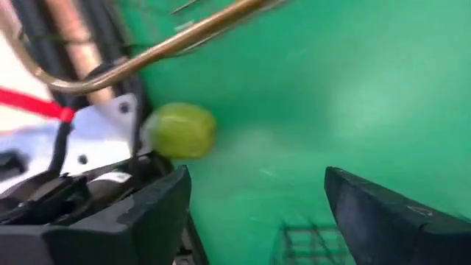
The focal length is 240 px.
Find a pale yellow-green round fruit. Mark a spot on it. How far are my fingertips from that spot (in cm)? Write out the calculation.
Where the fingertips would meet: at (259, 176), depth ≈ 11.0 cm
Pale yellow-green round fruit: at (180, 124), depth ≈ 18.3 cm
Forward = object depth - fingertip depth = 18.3 - 11.0 = 7.3 cm
Right of the fingertips ≈ -5.4 cm
Down from the fingertips ≈ -2.7 cm
Straight-line distance = sqrt(forward^2 + right^2 + down^2) = sqrt(7.3^2 + (-5.4)^2 + (-2.7)^2) = 9.5 cm
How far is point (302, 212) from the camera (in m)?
0.226
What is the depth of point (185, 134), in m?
0.184
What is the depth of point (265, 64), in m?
0.200
